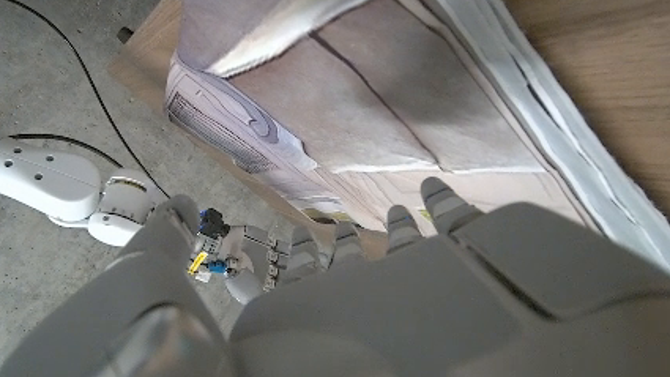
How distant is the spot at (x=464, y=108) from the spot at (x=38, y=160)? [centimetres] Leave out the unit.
45.7
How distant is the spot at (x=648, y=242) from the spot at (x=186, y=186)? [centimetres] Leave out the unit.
89.9
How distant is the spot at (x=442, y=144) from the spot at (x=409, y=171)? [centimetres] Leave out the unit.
7.0
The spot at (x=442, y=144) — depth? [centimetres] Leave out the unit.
28.7
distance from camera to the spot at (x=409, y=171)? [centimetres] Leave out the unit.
35.4
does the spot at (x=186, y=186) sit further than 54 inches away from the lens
no
